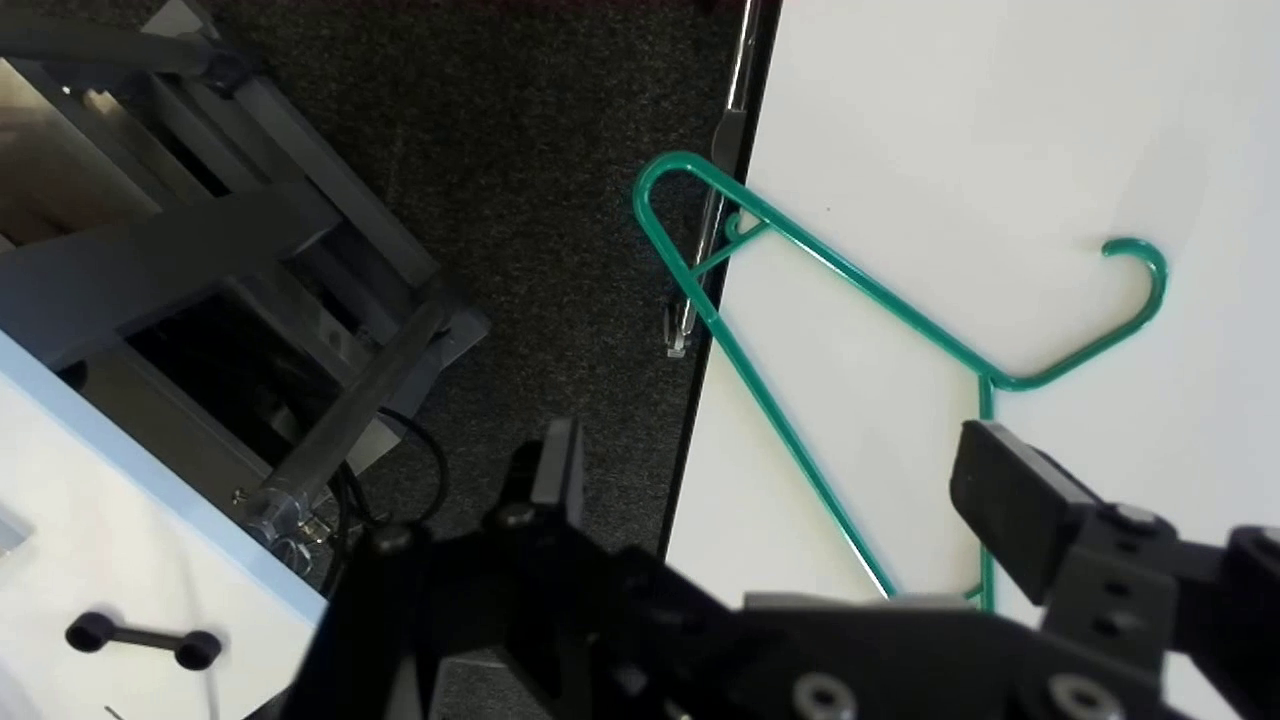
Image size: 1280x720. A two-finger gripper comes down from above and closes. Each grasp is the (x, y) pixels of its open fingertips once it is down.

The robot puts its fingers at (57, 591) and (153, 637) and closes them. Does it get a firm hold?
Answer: No

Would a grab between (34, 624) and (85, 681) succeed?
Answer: No

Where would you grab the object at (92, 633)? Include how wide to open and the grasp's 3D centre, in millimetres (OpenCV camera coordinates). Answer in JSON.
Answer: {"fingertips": [[75, 653], [110, 601]], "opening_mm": 49, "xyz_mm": [-332, 166, 424]}

